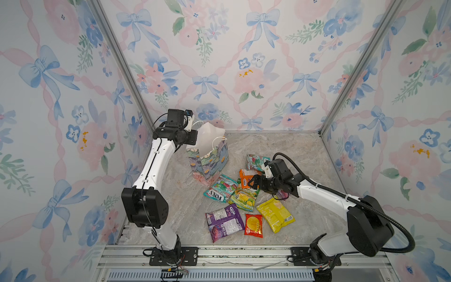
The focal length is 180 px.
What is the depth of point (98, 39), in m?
0.74
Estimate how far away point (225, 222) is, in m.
0.82
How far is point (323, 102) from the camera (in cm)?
108.6
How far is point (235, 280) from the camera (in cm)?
70.6
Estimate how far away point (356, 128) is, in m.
0.94
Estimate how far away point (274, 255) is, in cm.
77.2
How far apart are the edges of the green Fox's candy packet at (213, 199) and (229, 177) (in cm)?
14.0
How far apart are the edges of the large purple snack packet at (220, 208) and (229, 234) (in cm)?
12.2
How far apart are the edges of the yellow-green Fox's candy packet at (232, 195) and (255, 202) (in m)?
0.12
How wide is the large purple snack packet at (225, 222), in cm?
16.3
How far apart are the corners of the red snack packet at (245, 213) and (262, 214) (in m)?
0.09
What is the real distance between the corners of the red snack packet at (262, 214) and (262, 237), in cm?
10.2
